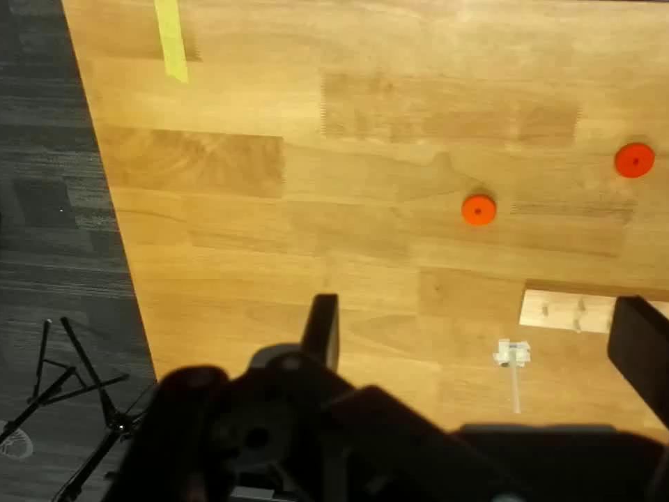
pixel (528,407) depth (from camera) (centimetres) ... 71
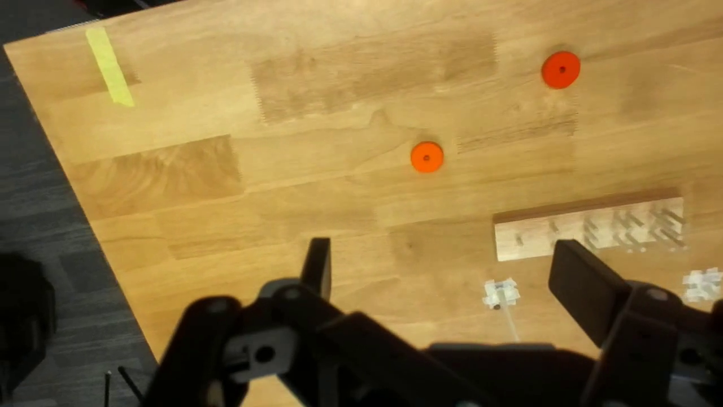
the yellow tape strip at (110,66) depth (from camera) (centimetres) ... 48
